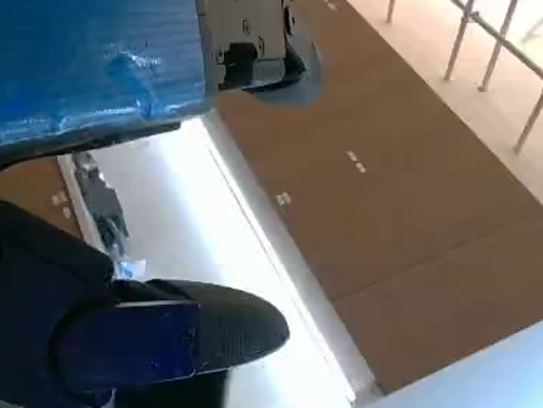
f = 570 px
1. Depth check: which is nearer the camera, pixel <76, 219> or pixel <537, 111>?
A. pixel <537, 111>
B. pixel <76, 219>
B. pixel <76, 219>
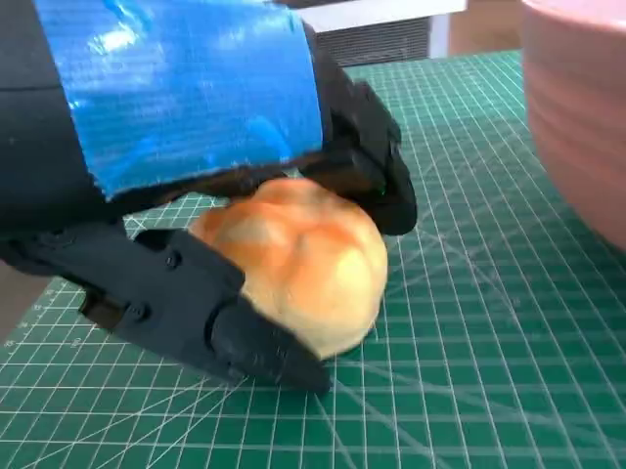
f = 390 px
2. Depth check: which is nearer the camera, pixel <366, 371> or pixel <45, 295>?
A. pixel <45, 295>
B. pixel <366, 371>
B. pixel <366, 371>
